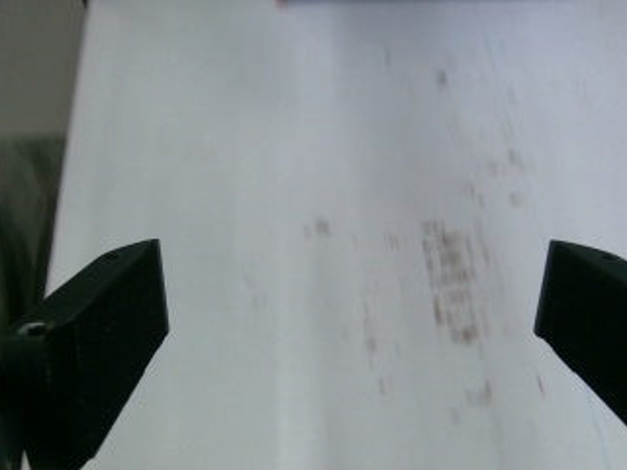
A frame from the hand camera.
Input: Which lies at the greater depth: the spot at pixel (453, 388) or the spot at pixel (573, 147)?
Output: the spot at pixel (573, 147)
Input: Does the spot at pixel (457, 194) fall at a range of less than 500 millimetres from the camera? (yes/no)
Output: yes
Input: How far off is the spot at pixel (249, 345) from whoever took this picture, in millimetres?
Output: 237 millimetres
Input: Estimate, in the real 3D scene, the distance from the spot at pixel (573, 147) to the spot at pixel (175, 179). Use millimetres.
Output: 265 millimetres
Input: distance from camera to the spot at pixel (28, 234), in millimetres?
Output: 364 millimetres
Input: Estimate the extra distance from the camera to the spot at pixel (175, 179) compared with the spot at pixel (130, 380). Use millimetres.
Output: 190 millimetres
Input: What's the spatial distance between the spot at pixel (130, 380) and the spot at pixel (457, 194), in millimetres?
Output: 235 millimetres
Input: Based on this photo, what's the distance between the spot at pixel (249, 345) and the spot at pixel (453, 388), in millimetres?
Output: 114 millimetres
